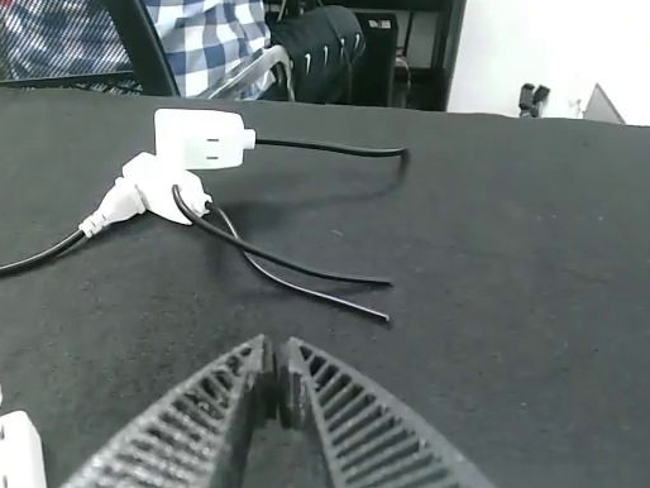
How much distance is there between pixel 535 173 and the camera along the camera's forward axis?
35.5cm

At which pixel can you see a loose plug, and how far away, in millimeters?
(124, 200), 325 millimeters

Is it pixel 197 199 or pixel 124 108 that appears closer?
pixel 197 199

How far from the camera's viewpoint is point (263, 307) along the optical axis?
0.905 ft

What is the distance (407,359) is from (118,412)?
124mm

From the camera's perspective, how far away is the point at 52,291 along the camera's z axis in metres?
0.286

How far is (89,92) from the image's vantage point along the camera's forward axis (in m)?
0.441

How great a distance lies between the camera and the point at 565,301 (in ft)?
0.909

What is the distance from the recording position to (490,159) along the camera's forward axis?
36.6 centimetres

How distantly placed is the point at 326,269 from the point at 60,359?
5.15 inches

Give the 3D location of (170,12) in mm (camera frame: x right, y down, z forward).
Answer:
(-169, -252, 631)

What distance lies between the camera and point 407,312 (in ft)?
0.895

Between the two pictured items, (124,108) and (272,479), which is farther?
(124,108)

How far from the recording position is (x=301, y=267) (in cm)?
29.1

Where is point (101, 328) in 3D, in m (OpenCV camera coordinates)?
(-0.105, 0.039, 0.268)

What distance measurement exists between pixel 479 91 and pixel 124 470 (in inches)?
54.49

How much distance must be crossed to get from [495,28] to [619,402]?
118.6 centimetres

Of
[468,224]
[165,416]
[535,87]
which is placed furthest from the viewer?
[535,87]
